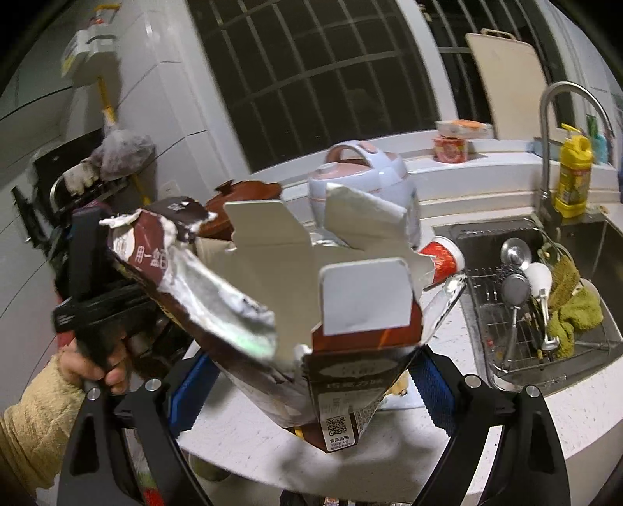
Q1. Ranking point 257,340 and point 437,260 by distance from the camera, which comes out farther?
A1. point 437,260

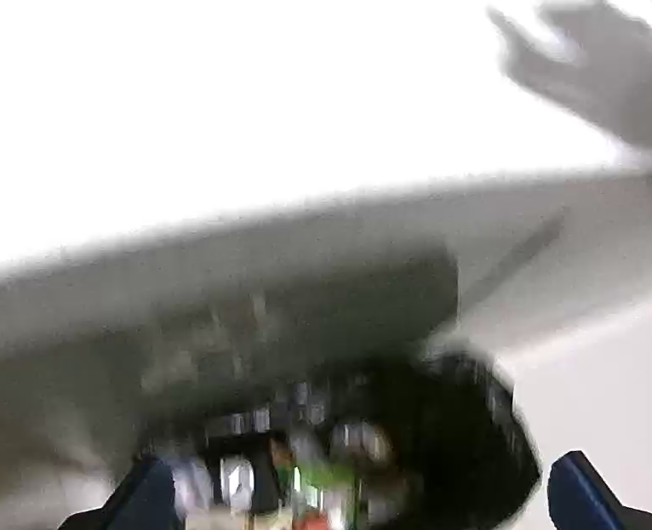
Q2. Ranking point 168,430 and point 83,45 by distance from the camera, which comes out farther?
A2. point 168,430

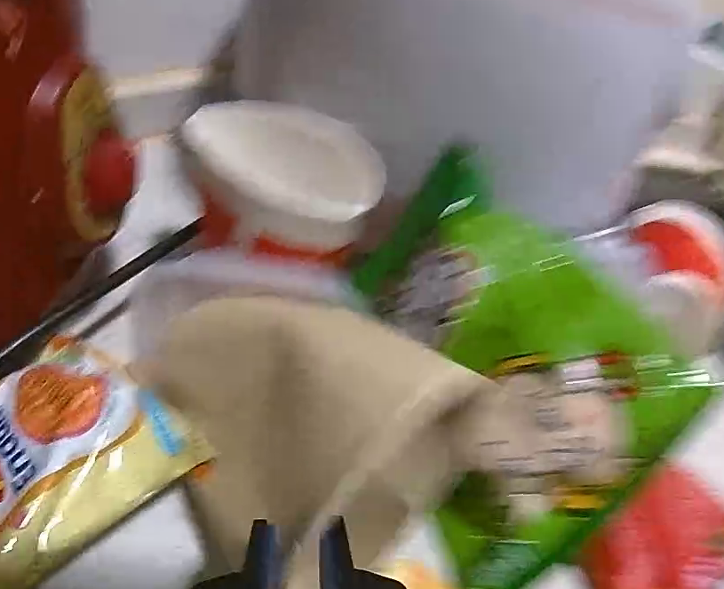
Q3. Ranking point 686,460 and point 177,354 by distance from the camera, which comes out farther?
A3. point 686,460

